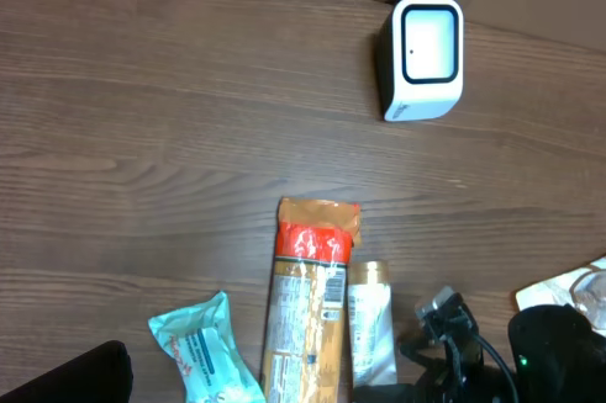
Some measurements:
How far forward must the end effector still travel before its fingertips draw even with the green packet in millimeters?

That'd be 246 mm.

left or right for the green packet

That's left.

